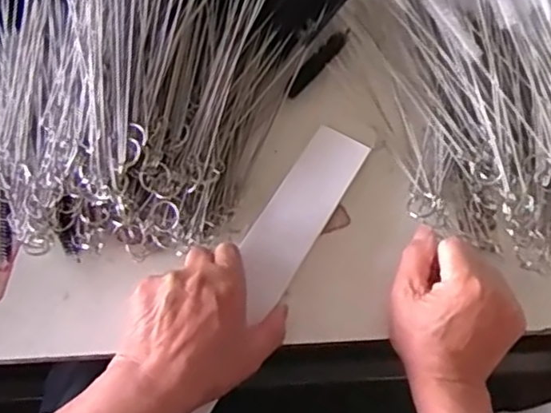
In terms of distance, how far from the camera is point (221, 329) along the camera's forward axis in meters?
0.433

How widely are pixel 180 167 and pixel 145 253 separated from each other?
8.0 cm

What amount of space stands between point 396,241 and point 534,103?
185mm

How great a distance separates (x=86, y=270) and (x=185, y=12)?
234mm

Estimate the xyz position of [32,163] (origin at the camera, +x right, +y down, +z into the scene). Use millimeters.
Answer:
(-199, -35, 506)

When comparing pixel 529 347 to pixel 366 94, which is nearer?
pixel 366 94

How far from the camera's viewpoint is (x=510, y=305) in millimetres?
486

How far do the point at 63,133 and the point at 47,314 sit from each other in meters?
0.148

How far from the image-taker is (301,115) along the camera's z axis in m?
0.588

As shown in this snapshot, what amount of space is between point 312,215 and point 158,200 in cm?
12.9

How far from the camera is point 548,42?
0.581 meters

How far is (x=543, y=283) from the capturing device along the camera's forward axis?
532 millimetres

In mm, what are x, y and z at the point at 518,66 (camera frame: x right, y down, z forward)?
(222, -128, 590)

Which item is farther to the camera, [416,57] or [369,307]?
[416,57]

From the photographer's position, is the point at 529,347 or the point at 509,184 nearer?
the point at 509,184

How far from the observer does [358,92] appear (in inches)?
23.63

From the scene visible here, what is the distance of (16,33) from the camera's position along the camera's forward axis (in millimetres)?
546

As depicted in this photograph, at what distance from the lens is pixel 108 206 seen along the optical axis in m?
0.501

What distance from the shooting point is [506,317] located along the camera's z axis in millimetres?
484

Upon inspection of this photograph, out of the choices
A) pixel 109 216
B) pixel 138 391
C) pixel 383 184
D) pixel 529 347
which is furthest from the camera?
pixel 529 347

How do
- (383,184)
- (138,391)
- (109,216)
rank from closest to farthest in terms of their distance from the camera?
(138,391), (109,216), (383,184)

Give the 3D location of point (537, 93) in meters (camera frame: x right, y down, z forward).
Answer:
(0.236, -0.102, 0.584)

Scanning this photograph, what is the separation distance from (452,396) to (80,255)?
1.009 ft
